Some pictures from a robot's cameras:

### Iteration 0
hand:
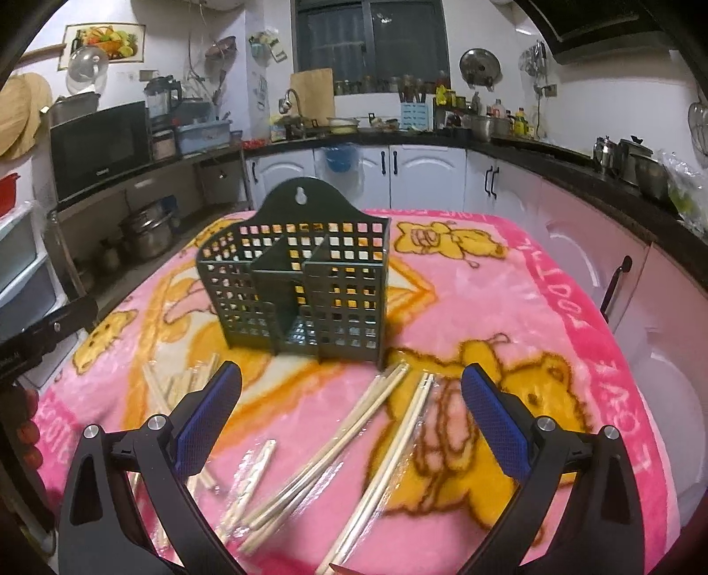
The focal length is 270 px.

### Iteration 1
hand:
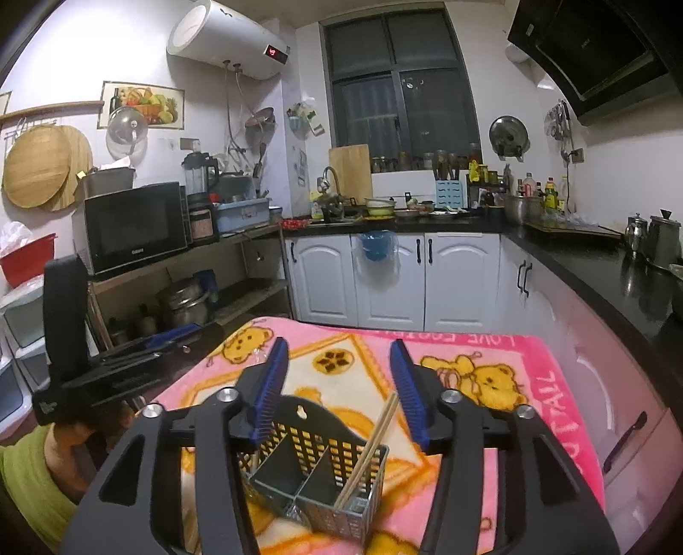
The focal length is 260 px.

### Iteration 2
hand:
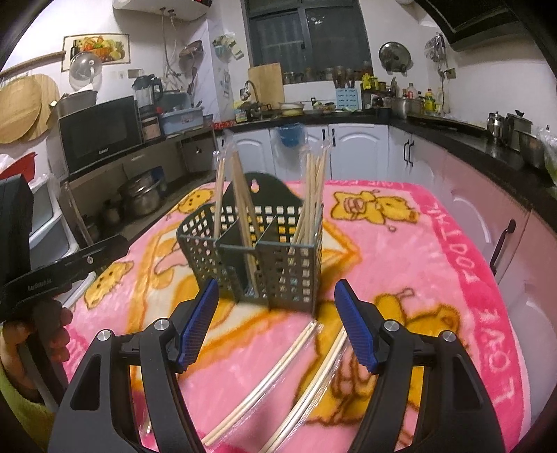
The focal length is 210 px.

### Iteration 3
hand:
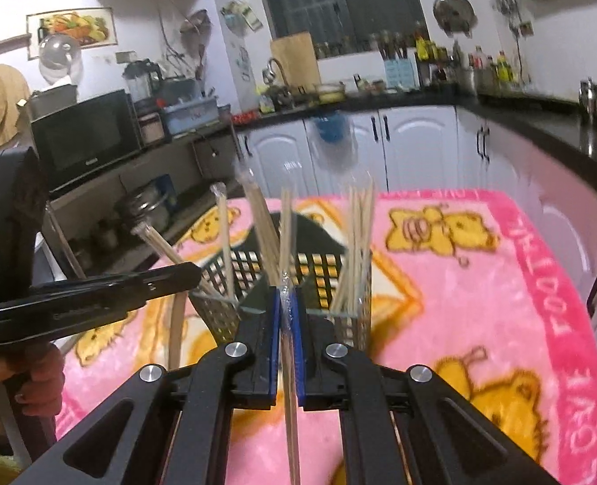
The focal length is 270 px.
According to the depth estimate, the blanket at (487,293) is 0.303 metres from the camera.
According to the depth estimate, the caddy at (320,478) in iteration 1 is 0.207 metres from the camera.
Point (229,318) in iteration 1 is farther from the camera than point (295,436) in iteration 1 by 0.940 metres.
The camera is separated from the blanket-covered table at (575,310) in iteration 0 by 0.280 metres.
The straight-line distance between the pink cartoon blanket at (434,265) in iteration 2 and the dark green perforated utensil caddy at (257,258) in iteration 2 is 0.289 metres.
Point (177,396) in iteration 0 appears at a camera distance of 0.222 metres.
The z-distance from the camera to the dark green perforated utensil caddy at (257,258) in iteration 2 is 0.232 metres.
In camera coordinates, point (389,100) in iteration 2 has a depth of 1.332 metres.
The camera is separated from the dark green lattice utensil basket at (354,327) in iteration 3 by 0.209 metres.
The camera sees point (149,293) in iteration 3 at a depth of 0.140 metres.
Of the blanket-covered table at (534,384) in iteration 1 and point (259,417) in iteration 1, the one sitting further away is the blanket-covered table at (534,384) in iteration 1.
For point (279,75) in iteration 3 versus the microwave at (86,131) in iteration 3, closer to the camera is the microwave at (86,131) in iteration 3.
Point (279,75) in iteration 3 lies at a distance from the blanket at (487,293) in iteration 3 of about 1.767 metres.
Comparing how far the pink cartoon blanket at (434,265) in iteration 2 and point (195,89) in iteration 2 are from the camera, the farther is point (195,89) in iteration 2.
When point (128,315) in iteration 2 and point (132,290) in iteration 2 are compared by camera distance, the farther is point (132,290) in iteration 2.
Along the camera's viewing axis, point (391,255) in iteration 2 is 0.321 metres out.
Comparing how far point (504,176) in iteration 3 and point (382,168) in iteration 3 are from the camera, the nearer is point (504,176) in iteration 3.
